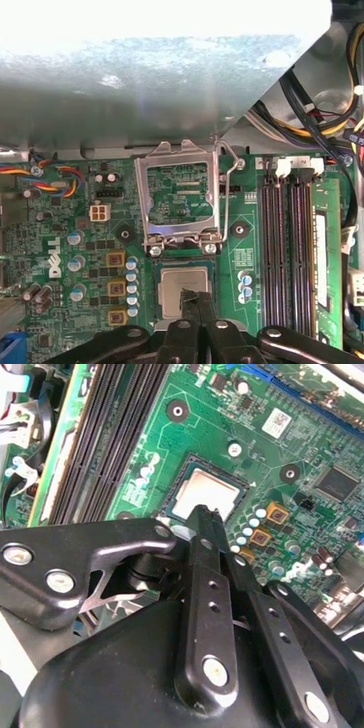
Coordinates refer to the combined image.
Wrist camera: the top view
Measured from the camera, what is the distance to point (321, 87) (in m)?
0.215

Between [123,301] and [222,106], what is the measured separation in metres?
0.144

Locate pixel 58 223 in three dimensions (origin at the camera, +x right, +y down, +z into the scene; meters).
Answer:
(-0.081, 0.027, 0.195)

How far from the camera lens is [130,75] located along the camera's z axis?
78 mm

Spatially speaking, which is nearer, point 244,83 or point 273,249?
point 244,83

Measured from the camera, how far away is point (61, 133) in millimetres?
149

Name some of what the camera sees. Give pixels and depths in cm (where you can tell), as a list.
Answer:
- cpu (181, 287)
- motherboard (82, 228): 19.5 cm

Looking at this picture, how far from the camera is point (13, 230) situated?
194 mm

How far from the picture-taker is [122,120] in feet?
0.424

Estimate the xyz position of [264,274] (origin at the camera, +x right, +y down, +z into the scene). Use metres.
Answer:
(0.054, 0.060, 0.193)

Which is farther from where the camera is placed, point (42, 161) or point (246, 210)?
point (246, 210)

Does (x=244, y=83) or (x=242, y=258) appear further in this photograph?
(x=242, y=258)

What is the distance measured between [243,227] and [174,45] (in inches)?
6.08

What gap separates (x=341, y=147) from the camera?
7.56 inches

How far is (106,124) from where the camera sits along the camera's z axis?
13.3cm

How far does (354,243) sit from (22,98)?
0.665 ft

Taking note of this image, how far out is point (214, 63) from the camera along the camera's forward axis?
0.072 meters

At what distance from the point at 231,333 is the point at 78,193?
135 millimetres
